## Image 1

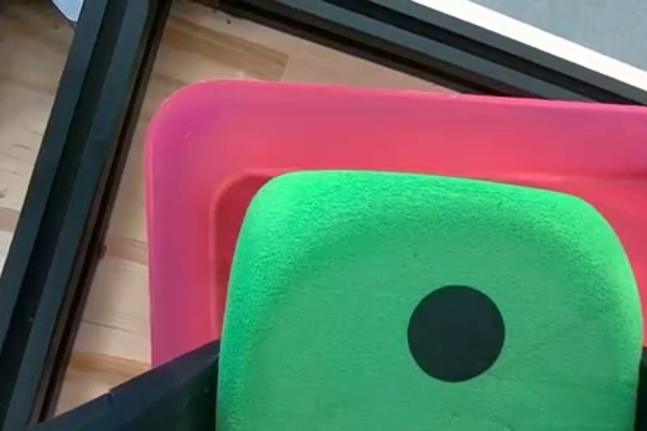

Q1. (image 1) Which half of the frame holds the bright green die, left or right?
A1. right

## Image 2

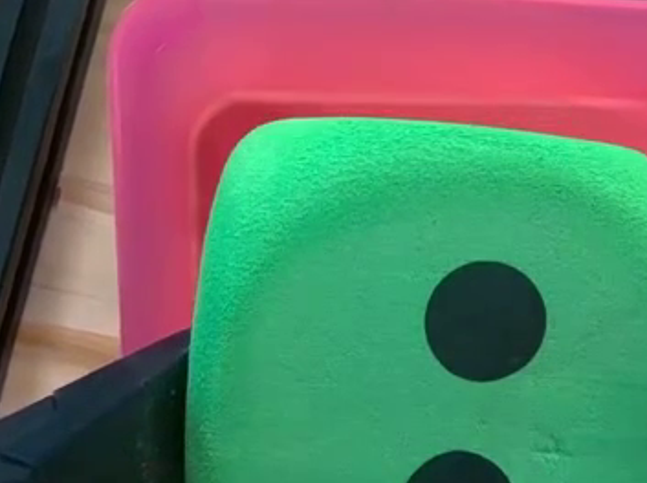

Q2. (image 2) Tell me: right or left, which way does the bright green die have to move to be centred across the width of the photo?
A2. left

